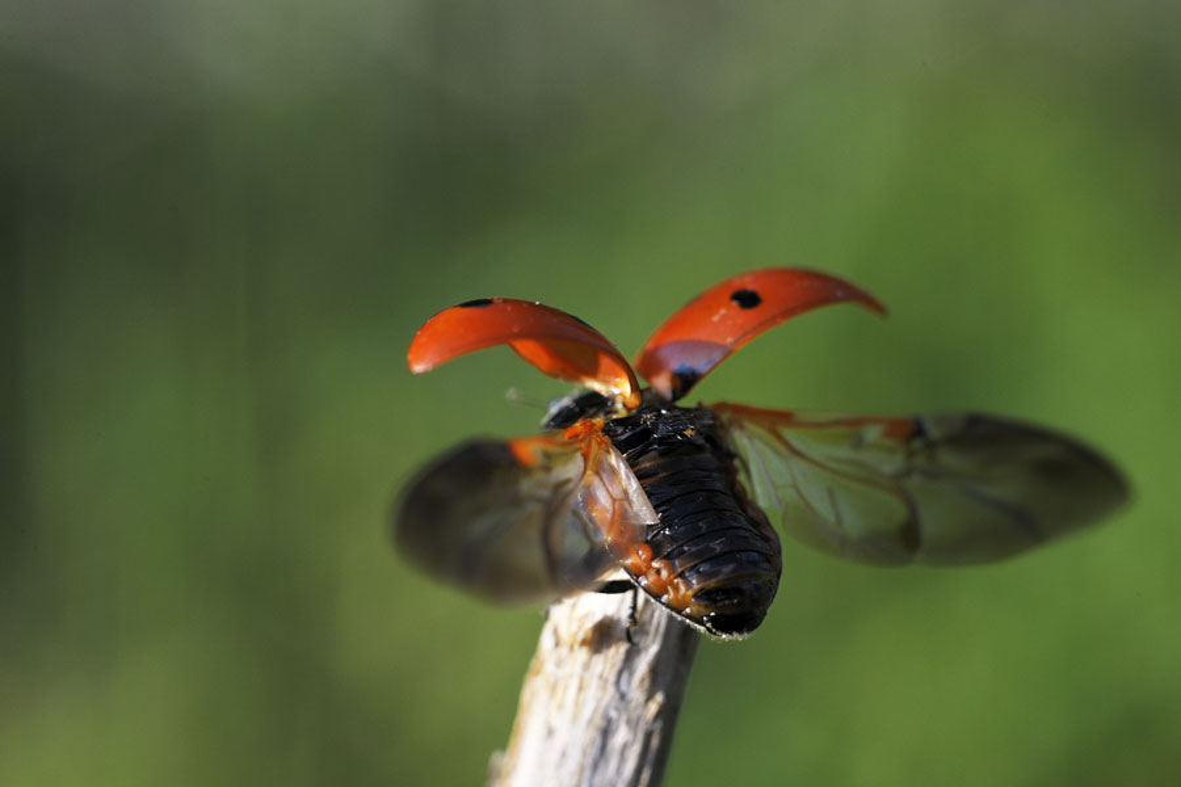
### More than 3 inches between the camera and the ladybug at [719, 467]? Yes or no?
no

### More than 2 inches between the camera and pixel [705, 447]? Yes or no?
no

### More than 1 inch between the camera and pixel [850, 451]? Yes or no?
yes

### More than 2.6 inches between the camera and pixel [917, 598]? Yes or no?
no

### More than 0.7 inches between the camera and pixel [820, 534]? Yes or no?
yes

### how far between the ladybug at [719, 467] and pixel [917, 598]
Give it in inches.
0.6 inches

